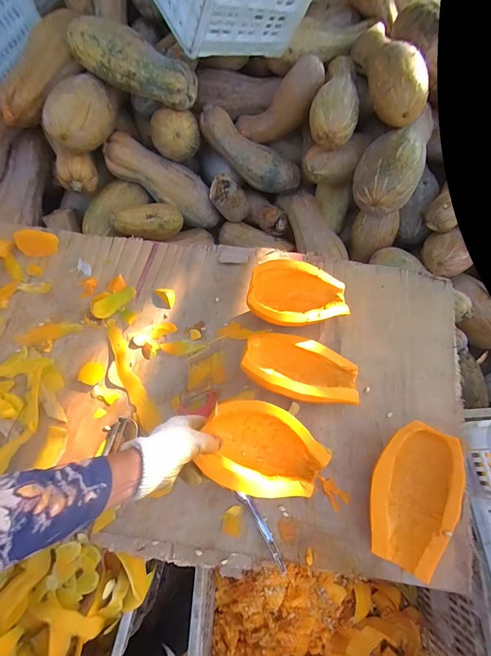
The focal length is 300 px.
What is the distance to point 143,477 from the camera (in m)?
0.36

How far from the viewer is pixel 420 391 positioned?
1.752ft

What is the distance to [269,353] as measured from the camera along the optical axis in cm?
55.3

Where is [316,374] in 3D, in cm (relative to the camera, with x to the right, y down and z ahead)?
(13.1, 8.6, 54.2)

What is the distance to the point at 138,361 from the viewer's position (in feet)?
1.93

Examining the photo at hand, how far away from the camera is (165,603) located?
2.179 ft

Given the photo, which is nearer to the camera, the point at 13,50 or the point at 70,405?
the point at 70,405

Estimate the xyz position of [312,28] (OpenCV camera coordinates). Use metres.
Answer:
(0.173, -0.762, 0.801)

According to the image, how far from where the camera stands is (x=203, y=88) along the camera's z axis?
88.9 cm

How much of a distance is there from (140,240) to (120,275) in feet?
0.31

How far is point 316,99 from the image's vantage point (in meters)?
0.75

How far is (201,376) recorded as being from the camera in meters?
0.57

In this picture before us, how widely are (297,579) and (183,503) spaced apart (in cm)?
30.2

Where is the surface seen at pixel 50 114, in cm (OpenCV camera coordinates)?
(-44.0, -47.8, 72.4)

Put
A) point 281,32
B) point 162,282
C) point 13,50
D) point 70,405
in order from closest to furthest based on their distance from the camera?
point 70,405 < point 162,282 < point 281,32 < point 13,50

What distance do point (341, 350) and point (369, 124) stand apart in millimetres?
806

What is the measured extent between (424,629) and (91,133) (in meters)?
1.40

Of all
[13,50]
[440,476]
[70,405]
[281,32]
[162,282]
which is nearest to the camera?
[440,476]

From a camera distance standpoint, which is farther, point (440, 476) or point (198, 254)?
point (198, 254)

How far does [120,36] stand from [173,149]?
0.743ft

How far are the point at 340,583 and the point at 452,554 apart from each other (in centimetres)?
31.4

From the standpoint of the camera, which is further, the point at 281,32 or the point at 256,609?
the point at 281,32

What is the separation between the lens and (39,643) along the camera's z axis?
46.3cm
